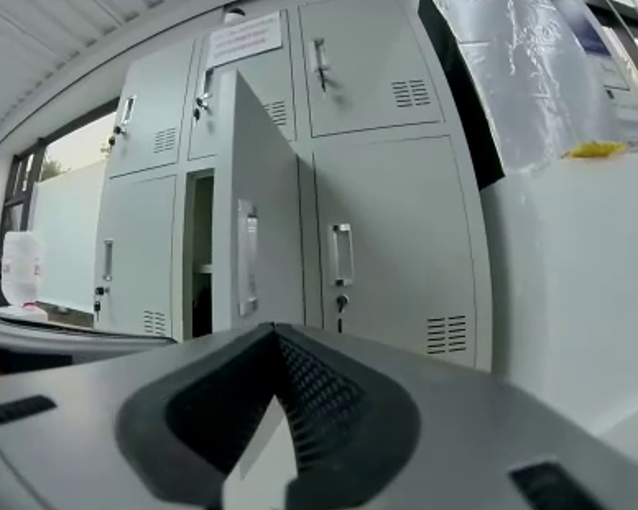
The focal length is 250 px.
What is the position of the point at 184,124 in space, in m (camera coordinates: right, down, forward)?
(-0.329, -0.319, 0.502)

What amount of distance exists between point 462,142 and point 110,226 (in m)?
0.852

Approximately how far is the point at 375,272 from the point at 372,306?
59mm

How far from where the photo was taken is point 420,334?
427 millimetres

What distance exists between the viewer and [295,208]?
0.431 m

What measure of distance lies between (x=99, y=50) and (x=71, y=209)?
4.688 feet

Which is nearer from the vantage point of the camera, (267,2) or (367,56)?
(367,56)

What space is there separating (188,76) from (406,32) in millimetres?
579

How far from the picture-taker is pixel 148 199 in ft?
1.671

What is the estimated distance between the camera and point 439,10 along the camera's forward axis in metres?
0.440

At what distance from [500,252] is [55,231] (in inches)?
120.91

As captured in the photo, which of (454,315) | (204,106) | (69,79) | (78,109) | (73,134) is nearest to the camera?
(454,315)

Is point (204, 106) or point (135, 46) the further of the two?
point (135, 46)

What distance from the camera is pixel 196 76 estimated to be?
19.71 inches

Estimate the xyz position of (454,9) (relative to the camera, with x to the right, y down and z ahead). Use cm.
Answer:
(39.5, -61.2, 43.3)

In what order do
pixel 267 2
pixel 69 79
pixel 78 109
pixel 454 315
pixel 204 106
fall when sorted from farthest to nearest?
pixel 78 109 > pixel 69 79 > pixel 267 2 > pixel 204 106 > pixel 454 315

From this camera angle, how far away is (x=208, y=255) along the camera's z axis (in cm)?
55.9

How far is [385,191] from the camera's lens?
0.437 m

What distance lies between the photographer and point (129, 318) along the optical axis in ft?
1.672

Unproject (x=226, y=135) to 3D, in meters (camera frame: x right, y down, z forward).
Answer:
(-0.088, -0.114, 0.210)

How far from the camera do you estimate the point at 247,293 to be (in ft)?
0.775

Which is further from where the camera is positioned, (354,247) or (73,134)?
(73,134)

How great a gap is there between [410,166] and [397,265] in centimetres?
17.8
